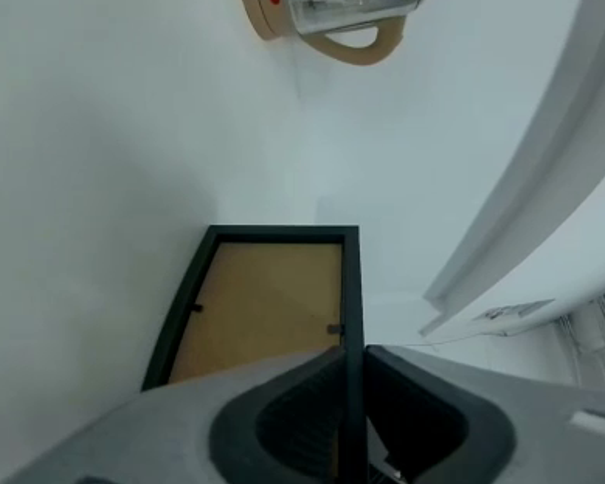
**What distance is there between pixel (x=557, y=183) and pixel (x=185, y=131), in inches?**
It's about 31.9 in.

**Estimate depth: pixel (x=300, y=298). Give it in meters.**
It's 0.135 m away.

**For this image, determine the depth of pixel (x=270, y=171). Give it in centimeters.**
Close to 33.4 cm.

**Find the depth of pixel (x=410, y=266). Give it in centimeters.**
The camera is 98.8 cm from pixel (x=410, y=266).

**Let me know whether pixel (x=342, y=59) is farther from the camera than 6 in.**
yes

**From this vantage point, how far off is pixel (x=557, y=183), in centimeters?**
Its depth is about 39.4 cm.

